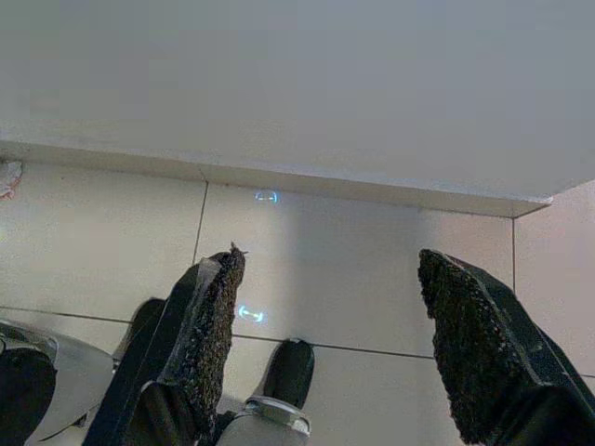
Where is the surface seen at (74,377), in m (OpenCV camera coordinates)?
(-0.213, 0.153, 0.359)

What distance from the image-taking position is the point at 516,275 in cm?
68.4

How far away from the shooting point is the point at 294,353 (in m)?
0.647

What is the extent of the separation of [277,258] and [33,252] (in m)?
0.444

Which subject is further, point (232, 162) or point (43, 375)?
point (232, 162)

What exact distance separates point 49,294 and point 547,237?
0.909m

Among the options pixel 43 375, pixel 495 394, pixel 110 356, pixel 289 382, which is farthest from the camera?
pixel 289 382

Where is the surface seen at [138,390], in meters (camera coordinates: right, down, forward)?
(-0.028, 0.030, 0.066)

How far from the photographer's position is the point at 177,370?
6.9cm

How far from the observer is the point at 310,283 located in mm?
683

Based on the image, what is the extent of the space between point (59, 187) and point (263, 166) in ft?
1.370

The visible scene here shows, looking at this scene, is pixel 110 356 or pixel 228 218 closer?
pixel 110 356

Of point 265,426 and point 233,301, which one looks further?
point 265,426

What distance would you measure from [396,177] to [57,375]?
0.497m

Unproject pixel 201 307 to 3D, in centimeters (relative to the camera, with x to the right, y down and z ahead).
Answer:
(-2.1, 1.9, 8.1)

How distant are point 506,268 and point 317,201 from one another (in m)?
0.375

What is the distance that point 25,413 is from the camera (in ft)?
0.953

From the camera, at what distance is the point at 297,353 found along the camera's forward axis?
647 mm

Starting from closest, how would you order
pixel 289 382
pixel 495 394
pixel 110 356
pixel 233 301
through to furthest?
pixel 495 394
pixel 233 301
pixel 110 356
pixel 289 382

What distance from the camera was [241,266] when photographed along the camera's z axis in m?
0.111

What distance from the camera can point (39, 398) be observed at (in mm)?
301

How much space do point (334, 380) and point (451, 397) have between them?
0.601m

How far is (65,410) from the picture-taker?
35.2cm
